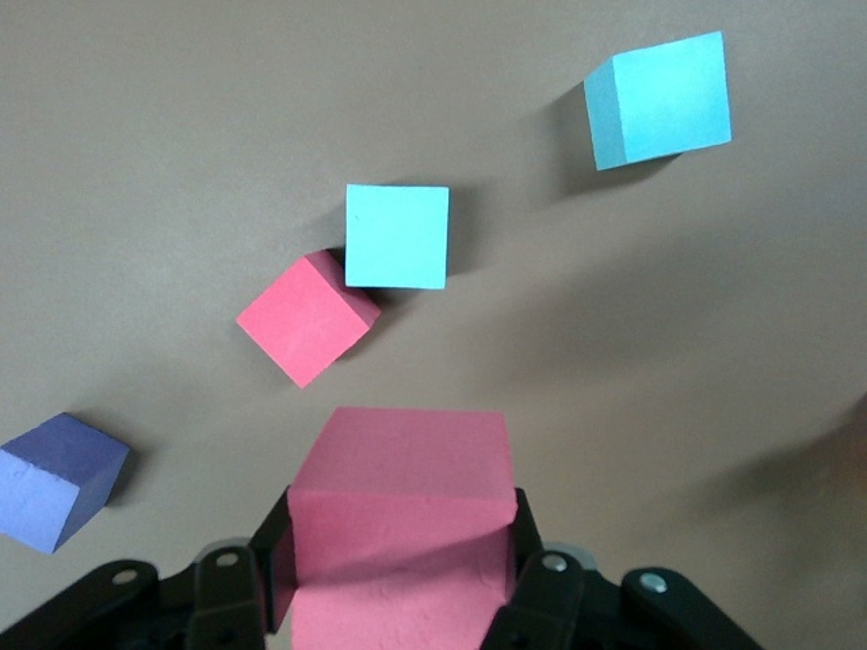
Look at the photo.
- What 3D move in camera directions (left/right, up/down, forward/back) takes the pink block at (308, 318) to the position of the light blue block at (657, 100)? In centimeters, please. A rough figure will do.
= right: 20, up: 12, back: 3
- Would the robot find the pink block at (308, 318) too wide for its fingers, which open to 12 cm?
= No.
